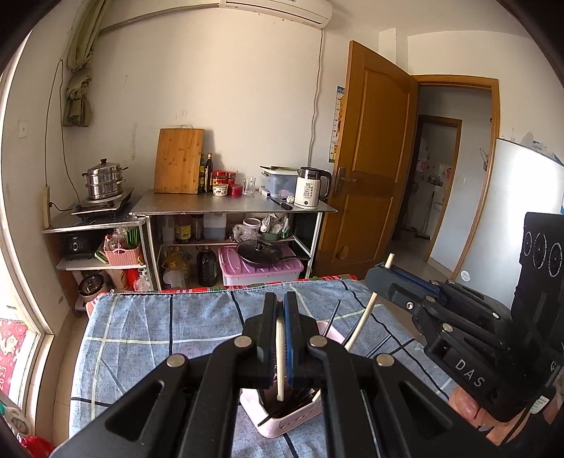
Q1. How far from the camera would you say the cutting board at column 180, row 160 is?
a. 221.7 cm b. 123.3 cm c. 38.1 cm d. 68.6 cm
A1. b

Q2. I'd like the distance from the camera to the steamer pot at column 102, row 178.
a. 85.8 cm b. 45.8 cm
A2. a

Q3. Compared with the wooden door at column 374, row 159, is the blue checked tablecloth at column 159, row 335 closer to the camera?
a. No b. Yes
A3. b

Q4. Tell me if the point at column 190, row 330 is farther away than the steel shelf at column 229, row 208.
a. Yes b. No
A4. b

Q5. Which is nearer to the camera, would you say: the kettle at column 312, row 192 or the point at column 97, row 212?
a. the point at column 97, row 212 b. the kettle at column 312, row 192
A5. a

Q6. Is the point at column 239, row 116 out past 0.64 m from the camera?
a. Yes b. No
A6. a

